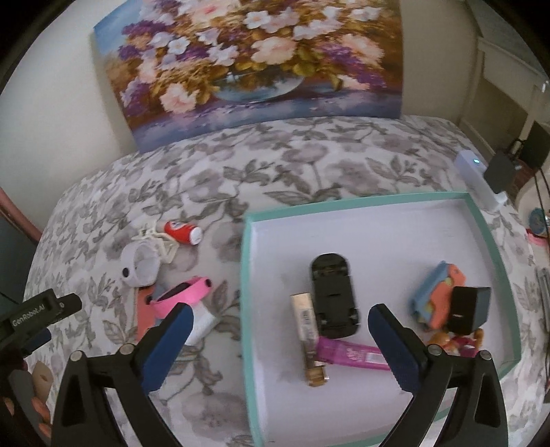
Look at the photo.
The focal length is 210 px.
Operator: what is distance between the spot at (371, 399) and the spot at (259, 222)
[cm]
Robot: approximately 21.3 cm
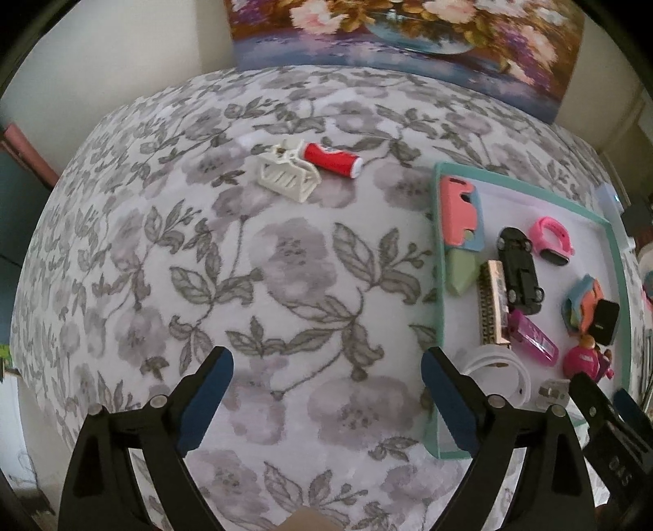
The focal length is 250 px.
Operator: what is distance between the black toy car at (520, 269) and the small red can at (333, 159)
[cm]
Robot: approximately 18.5 cm
